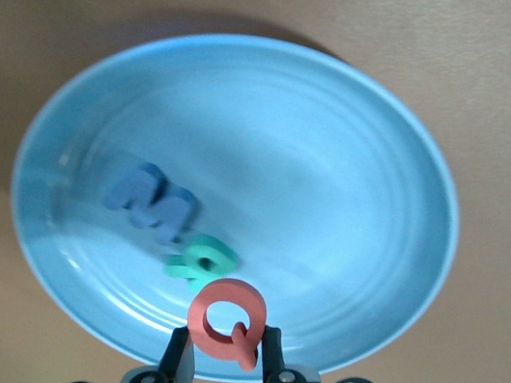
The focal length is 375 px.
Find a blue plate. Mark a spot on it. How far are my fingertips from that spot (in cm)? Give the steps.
Where the fingertips would meet: at (226, 345), depth ≈ 16.4 cm
Blue plate: at (346, 198), depth ≈ 17.3 cm
Ahead = object depth − fingertip depth = 17.3 − 16.4 = 0.9 cm
Right of the fingertips ≈ 5.5 cm
Down from the fingertips ≈ -6.5 cm
Straight-line distance = √(ahead² + right² + down²) = √(0.9² + 5.5² + (-6.5)²) = 8.6 cm
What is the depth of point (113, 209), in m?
0.17
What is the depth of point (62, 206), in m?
0.17
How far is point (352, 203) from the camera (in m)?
0.17
